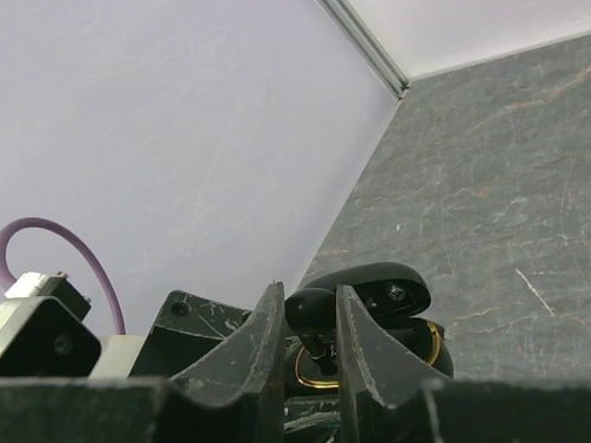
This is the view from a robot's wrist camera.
1. When you look at this photo, can you tell me which of the two, pixel (578,229) or pixel (427,106), is positioned farther away from the camera that took it?
Pixel (427,106).
2. please estimate depth for pixel (397,207)
0.676 m.
3. Please give distance of pixel (578,229) from pixel (196,32).
0.590 m.
4. What's the distance to pixel (196,32) from the camera position?
0.712 m.
5. How far from the camera would you say pixel (217,38) is?
0.730 m.
